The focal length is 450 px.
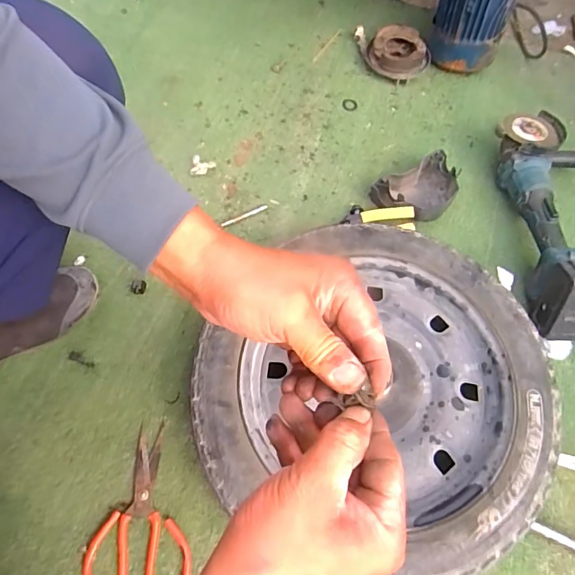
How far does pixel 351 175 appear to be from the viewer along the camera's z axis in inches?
31.14

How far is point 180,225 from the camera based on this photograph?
0.273 meters

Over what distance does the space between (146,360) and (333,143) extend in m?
0.501

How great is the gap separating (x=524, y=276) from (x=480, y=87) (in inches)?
17.69

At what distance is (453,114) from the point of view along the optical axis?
0.870 m

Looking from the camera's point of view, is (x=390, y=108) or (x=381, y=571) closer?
(x=381, y=571)

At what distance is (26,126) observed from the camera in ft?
0.877

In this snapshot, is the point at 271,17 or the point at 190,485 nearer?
the point at 190,485

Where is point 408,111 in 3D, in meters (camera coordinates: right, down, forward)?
(0.235, -0.342, 0.865)

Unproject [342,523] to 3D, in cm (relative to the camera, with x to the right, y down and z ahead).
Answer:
(2.8, 12.2, 23.1)

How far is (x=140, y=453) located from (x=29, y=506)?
5.64 inches

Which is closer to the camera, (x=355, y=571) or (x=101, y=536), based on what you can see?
(x=355, y=571)

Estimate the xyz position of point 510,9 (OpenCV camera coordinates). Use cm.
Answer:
(40.4, -50.3, 80.9)

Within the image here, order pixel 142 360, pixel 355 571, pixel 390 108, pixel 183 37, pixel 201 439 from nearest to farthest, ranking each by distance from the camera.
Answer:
pixel 355 571 < pixel 201 439 < pixel 142 360 < pixel 390 108 < pixel 183 37

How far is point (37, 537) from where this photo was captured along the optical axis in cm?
53.6

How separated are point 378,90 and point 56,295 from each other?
697 mm

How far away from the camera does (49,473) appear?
1.837 feet

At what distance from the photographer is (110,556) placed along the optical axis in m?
0.525

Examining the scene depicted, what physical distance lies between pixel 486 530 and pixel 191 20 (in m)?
1.082

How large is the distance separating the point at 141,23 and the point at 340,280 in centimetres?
97.1

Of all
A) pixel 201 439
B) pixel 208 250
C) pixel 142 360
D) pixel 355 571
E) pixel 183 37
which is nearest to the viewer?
pixel 355 571

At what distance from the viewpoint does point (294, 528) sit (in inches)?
8.74

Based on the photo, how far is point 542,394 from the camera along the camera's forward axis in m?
0.520
